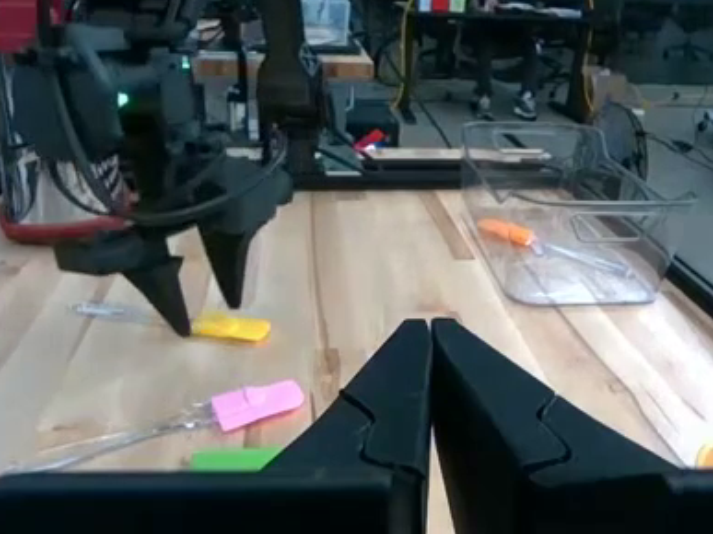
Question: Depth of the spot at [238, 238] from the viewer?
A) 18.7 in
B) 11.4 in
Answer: A

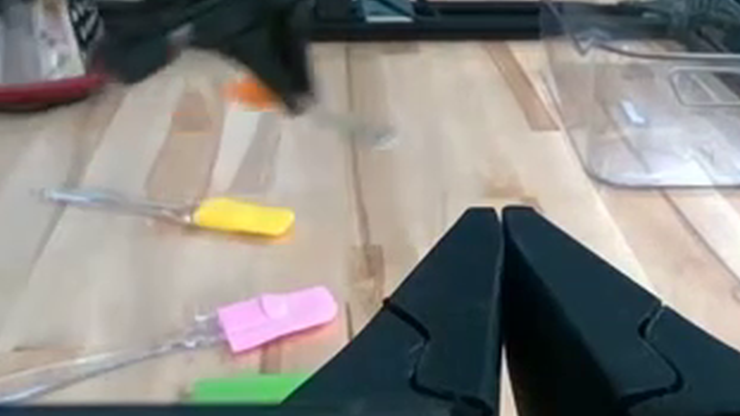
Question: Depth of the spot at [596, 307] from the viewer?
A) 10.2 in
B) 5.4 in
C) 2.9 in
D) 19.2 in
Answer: C

